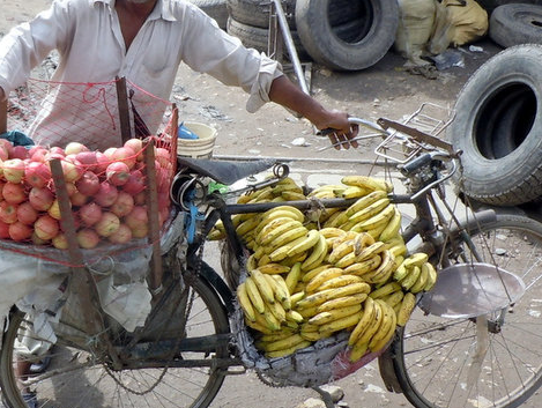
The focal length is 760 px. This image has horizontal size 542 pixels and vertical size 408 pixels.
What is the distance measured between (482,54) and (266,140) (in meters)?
3.32

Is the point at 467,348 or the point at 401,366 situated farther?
the point at 467,348

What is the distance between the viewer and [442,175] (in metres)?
3.16

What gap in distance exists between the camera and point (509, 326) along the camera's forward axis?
170 inches

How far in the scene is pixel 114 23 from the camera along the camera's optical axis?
3.17 meters

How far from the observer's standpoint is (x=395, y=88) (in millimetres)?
7965

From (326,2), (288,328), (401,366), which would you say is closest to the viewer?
(288,328)

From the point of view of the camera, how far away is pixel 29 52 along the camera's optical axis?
2952 mm

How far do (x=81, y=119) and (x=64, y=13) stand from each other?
451 mm

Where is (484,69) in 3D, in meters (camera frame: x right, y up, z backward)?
(1.62, 1.02, -5.78)

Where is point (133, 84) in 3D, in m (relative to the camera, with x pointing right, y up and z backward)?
(-0.57, 0.50, -3.13)

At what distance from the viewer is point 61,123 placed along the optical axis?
10.7 ft

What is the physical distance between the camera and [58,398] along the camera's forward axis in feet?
11.5

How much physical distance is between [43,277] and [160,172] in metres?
0.53

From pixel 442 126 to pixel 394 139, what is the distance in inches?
8.4

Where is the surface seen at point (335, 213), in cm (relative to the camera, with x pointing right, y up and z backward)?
(26, -4, -312)

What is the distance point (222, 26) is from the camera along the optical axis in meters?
9.28

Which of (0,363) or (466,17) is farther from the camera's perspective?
(466,17)

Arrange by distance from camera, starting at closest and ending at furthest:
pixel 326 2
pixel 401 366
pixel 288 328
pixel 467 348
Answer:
pixel 288 328, pixel 401 366, pixel 467 348, pixel 326 2

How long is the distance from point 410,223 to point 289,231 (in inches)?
27.6

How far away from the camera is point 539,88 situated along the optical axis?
528 centimetres

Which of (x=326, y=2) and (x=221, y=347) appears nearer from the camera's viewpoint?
(x=221, y=347)

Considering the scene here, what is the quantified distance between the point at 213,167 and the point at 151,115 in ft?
2.10
